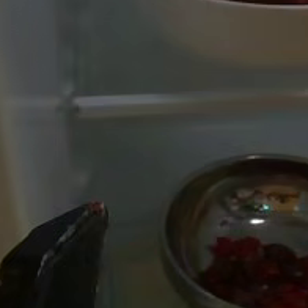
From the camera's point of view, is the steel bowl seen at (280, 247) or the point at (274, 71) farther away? steel bowl seen at (280, 247)
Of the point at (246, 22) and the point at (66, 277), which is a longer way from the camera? point at (246, 22)
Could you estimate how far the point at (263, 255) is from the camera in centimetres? 47.0
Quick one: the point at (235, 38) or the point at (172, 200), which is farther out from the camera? point at (172, 200)
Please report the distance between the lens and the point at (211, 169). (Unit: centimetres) 49.2
